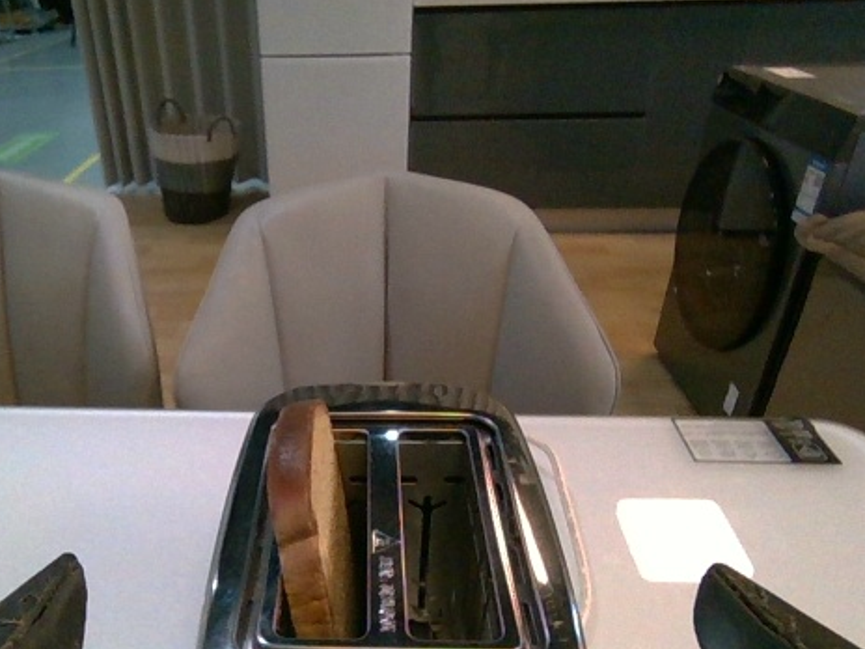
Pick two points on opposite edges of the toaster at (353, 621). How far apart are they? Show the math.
Physical span ≈ 15.4 cm
Endpoints: (202, 621), (580, 621)
Apparent span = 580 − 202 = 378 px
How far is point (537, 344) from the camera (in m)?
0.87
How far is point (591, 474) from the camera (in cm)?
69.8
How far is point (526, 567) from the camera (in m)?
0.32
